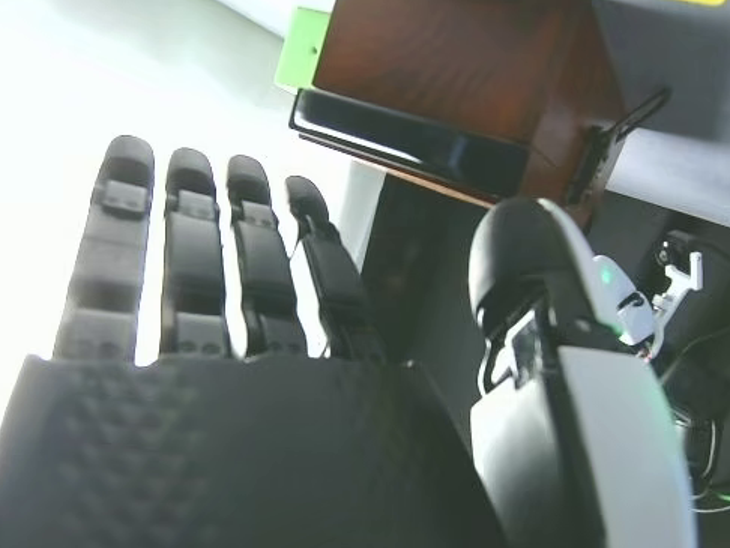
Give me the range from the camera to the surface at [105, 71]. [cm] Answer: 38.6 cm
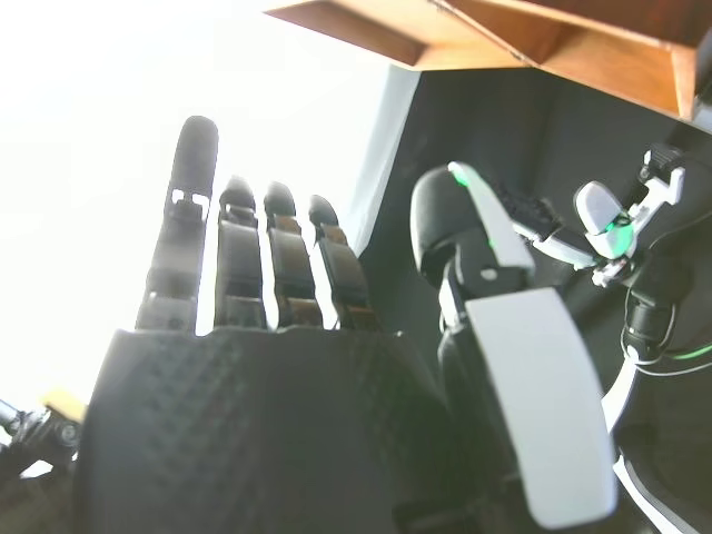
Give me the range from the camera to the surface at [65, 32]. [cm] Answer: 24.6 cm
